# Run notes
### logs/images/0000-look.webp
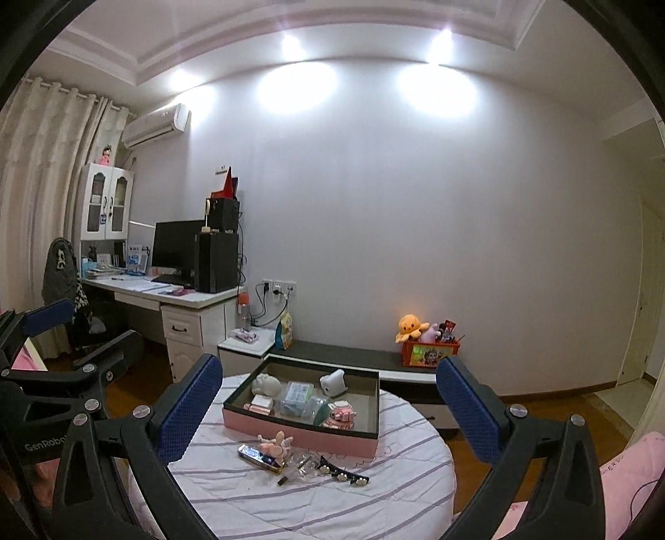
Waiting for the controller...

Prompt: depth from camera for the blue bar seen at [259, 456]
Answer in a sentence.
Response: The camera is 33 cm from the blue bar seen at [259, 456].

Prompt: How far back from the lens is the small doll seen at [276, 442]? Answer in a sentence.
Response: Its depth is about 32 cm.

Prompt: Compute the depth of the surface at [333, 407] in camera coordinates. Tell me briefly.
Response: Roughly 44 cm from the viewpoint.

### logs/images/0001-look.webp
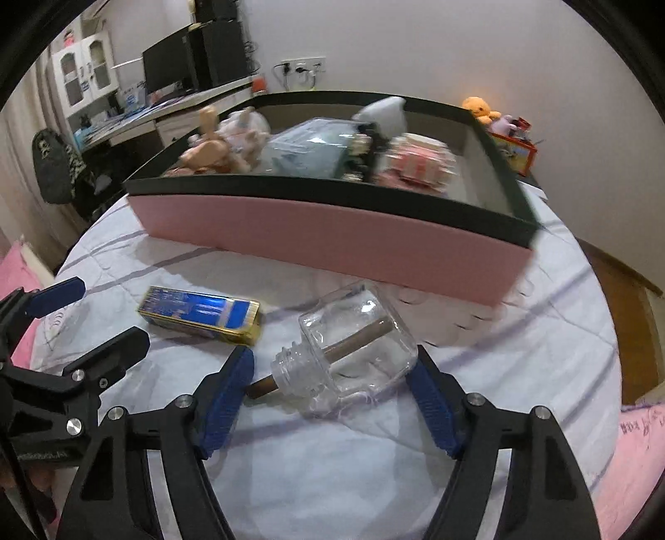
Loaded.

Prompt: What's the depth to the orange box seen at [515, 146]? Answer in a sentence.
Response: The depth is 76 cm.

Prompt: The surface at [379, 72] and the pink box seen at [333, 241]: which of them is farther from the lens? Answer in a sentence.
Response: The surface at [379, 72] is farther.

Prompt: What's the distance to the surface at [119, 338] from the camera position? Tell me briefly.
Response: About 9 cm from the camera.

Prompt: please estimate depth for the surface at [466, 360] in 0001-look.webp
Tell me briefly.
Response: Somewhere near 11 cm.

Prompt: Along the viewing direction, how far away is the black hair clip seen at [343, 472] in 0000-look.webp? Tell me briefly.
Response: Depth: 31 cm.

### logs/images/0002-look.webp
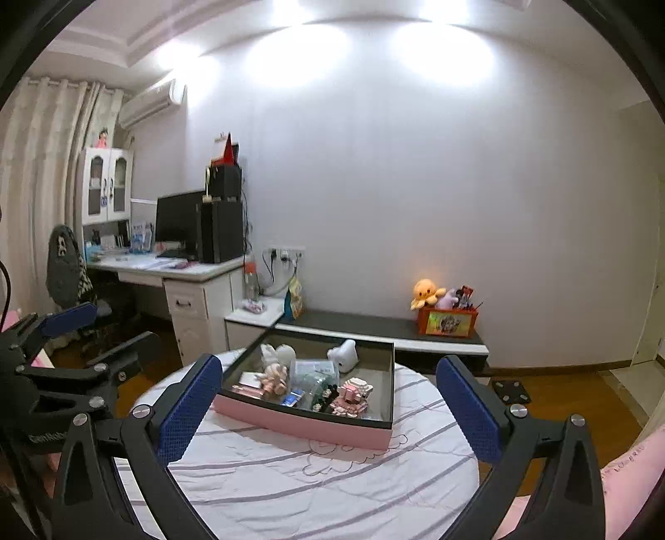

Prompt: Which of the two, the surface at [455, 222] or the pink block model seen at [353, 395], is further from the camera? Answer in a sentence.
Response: That would be the surface at [455, 222].

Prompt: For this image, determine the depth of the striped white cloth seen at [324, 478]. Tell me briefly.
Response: About 26 cm.

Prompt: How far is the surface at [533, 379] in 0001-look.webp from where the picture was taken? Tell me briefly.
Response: Around 9 cm.

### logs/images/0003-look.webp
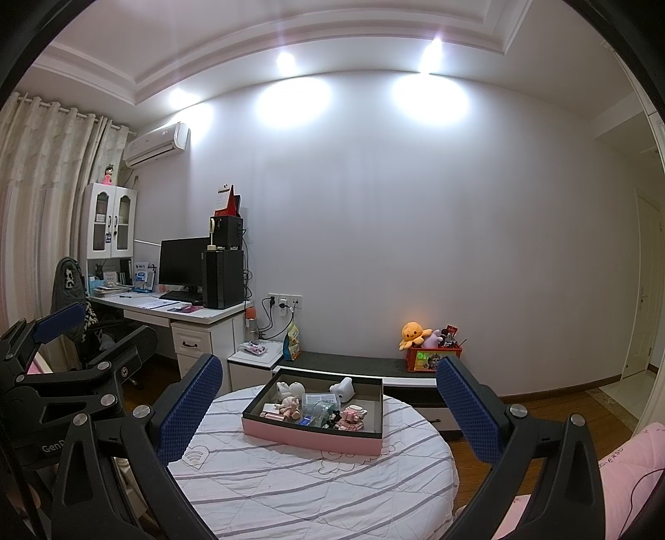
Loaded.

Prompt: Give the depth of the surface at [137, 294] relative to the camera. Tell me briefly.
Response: 177 cm from the camera.

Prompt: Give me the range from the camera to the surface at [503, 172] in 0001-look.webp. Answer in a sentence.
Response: I'd say 13 cm.

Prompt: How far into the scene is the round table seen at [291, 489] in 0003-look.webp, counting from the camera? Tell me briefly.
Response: 31 cm.

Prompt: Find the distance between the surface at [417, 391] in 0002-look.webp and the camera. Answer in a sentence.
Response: The surface at [417, 391] in 0002-look.webp sits about 43 cm away.

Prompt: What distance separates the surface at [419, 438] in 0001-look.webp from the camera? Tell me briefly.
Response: Depth: 9 cm.

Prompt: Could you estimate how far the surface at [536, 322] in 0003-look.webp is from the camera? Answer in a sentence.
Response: That's 140 cm.

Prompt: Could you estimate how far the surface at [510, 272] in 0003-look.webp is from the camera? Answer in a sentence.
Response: I'd estimate 143 cm.

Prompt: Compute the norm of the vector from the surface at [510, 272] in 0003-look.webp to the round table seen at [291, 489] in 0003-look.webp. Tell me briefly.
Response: approx 177 cm

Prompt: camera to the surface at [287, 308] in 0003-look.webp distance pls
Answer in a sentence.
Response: Its depth is about 173 cm.

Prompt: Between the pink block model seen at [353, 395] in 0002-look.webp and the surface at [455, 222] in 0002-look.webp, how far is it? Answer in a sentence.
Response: My estimate is 131 cm.

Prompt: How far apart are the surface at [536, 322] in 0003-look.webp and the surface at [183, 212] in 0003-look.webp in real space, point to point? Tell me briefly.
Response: 292 cm

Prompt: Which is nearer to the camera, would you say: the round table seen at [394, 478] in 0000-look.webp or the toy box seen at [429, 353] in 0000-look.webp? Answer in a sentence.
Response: The round table is the nearer one.

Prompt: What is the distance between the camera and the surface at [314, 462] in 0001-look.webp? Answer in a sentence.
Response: It's about 9 cm away.

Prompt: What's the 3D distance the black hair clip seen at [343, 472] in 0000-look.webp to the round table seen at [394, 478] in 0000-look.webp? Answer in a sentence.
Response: The distance is about 8 cm.

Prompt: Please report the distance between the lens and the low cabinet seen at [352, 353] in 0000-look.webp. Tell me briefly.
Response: About 154 cm.

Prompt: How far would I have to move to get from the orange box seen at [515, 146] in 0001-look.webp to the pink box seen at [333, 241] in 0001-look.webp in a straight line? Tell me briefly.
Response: Looks like 118 cm.

